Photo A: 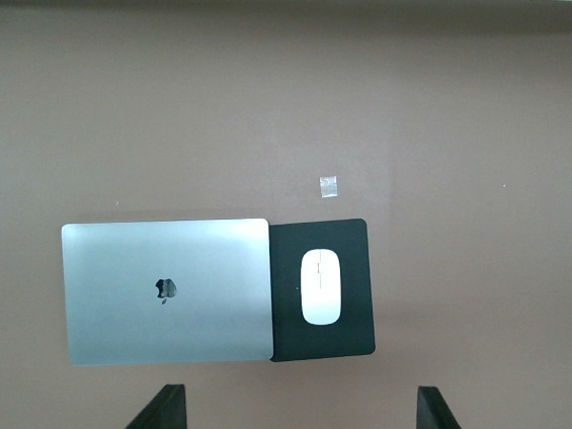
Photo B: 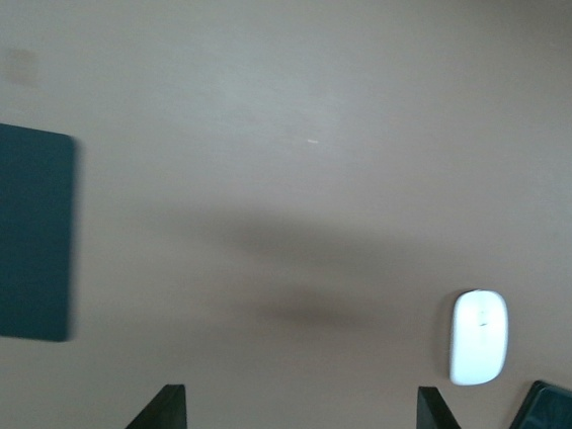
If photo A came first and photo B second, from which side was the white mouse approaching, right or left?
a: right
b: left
b
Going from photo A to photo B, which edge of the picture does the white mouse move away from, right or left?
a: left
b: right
a
